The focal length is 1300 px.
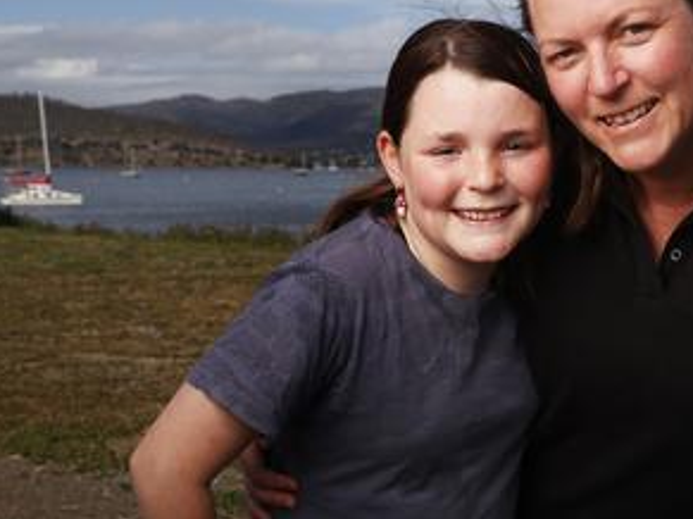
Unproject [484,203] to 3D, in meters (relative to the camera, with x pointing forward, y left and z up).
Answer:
(2.03, -0.22, 0.09)

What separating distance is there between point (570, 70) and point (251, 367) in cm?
66

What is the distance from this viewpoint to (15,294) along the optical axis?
18.1 meters

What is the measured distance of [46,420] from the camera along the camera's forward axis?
32.2 ft

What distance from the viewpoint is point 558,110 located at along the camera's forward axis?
210 centimetres

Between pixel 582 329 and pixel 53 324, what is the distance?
1365cm

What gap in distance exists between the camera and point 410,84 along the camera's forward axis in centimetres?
208

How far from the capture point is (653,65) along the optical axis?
1.93m

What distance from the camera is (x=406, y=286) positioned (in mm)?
2090

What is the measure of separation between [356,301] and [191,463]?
1.13 ft

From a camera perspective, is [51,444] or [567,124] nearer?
[567,124]

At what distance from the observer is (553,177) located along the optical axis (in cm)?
216

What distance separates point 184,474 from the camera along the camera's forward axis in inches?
77.2

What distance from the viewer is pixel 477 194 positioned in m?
2.03

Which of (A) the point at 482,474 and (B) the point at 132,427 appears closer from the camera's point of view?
(A) the point at 482,474

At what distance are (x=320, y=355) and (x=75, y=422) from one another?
314 inches

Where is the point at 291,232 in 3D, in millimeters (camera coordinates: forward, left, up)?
(31970, 1305, 663)

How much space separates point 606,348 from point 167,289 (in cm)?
1717

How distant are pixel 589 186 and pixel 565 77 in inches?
8.7

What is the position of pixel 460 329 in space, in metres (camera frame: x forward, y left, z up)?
(2.12, -0.19, -0.11)
